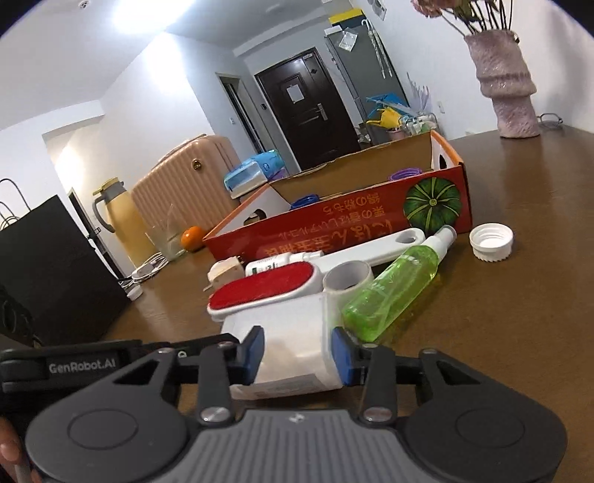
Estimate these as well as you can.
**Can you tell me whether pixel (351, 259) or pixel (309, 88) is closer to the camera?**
Pixel (351, 259).

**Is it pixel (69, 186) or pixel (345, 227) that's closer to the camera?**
Pixel (345, 227).

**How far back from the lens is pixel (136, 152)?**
About 110.0 inches.

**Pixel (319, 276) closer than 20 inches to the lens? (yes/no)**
Yes.

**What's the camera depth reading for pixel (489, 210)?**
About 9.9 inches.

